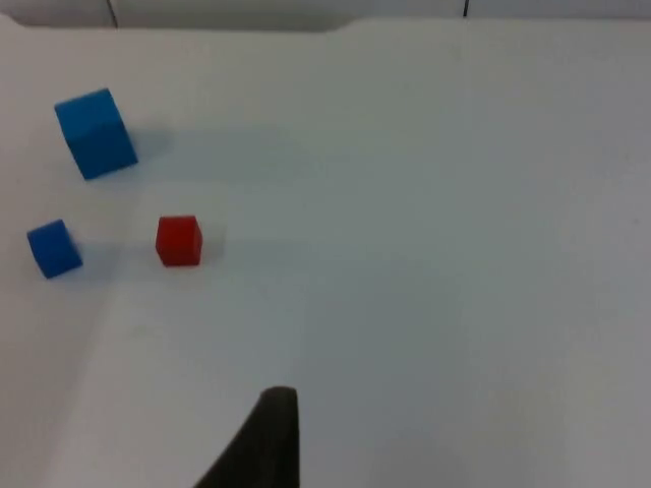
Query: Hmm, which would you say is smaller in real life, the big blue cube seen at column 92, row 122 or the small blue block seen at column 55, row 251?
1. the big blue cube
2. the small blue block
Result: 2. the small blue block
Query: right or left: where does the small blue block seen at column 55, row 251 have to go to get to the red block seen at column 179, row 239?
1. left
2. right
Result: 2. right
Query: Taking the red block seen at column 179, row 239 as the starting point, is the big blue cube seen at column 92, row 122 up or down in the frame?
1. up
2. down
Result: 1. up
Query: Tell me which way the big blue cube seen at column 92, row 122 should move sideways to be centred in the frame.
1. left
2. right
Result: 2. right
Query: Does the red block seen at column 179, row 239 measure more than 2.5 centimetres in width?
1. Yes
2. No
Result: 1. Yes
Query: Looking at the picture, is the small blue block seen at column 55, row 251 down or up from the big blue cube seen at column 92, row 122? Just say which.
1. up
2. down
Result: 2. down
